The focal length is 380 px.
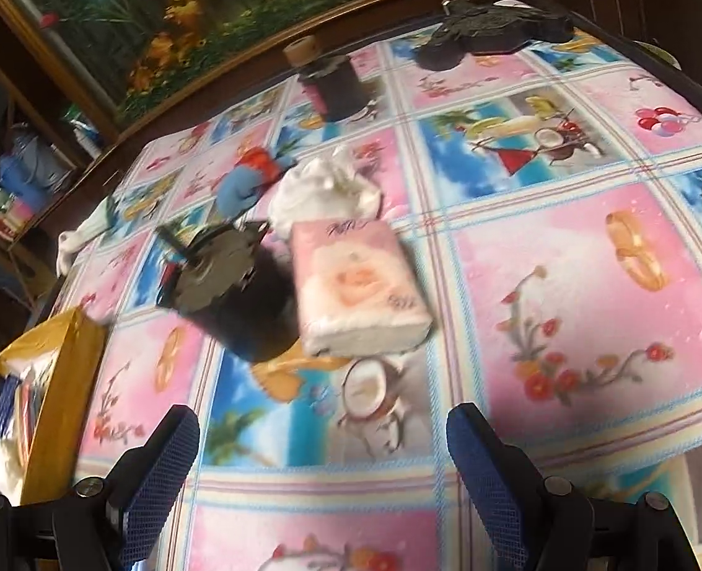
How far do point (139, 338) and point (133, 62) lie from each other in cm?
135.0

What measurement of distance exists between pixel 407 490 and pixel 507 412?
0.051 metres

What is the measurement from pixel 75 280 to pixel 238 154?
27.9 cm

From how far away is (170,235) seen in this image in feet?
0.572

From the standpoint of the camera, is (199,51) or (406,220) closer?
(406,220)

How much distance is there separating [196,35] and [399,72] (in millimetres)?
1059

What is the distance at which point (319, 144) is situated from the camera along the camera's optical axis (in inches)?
13.52

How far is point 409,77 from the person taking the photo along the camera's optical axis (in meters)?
0.368

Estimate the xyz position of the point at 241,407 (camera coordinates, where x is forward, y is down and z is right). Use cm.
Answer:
(19.5, 6.6, -5.9)

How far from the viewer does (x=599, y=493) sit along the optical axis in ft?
0.338

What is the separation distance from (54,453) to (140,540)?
0.241 m

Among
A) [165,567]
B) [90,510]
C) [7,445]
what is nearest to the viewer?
[90,510]

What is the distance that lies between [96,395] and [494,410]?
298 millimetres

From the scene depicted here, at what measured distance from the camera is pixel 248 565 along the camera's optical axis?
135 mm

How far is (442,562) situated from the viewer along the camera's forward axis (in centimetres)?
11.2

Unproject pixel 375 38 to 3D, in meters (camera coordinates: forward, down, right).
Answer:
(0.522, -0.397, 0.047)

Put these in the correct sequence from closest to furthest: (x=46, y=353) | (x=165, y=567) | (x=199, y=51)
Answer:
(x=165, y=567) < (x=46, y=353) < (x=199, y=51)

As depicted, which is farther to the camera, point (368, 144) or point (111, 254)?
point (111, 254)

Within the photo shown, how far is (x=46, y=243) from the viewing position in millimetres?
1610

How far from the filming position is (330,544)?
0.431ft

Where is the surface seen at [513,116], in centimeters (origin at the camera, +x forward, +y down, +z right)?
(25.7, -13.2, 12.7)

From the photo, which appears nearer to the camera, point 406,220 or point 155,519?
point 155,519

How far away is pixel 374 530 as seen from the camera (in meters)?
0.129
